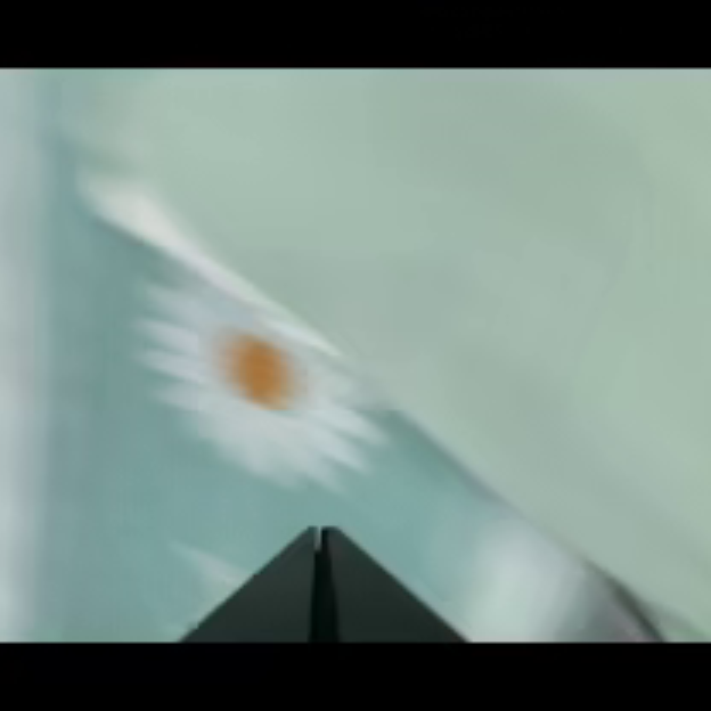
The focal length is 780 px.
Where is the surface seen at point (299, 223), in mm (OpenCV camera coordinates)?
(-29, -66, 399)

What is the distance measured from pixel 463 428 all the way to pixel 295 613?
26.2 cm

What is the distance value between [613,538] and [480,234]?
0.159m

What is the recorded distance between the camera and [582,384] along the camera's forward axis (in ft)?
1.209

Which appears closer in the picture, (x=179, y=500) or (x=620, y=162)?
(x=620, y=162)

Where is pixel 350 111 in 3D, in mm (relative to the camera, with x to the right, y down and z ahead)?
(-3, -115, 377)

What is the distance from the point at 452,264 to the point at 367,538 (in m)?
0.167

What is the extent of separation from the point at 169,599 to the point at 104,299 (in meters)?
0.204

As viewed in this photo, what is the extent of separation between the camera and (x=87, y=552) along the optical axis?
1.705ft

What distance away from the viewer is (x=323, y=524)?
0.453 metres

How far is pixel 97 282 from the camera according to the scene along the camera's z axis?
453 millimetres

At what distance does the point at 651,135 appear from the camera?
0.337 metres

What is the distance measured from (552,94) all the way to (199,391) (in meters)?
0.245

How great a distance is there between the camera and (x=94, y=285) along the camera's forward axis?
0.455 m

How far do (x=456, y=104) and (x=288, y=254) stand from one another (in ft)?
0.358

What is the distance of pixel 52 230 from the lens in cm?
44.9

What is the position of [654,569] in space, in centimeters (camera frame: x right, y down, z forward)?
(14.1, 10.1, 37.5)

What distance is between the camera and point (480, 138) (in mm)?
360

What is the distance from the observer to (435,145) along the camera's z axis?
368mm

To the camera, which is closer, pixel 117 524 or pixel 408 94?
pixel 408 94
